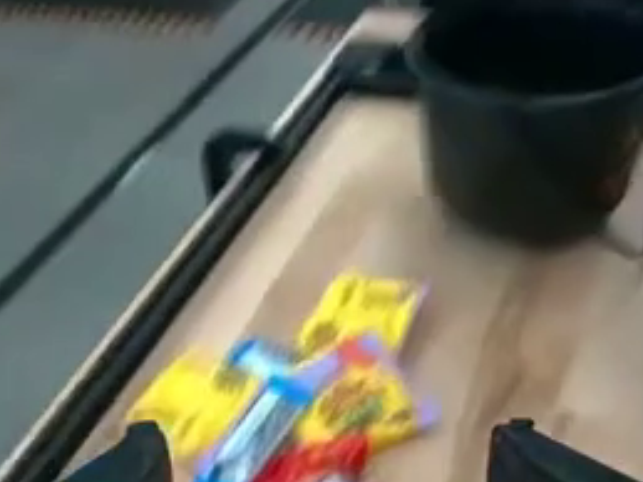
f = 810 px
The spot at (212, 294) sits 0.60 meters from the camera.
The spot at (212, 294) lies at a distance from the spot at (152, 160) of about 1.80 meters.
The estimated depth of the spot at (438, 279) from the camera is 0.59 meters.
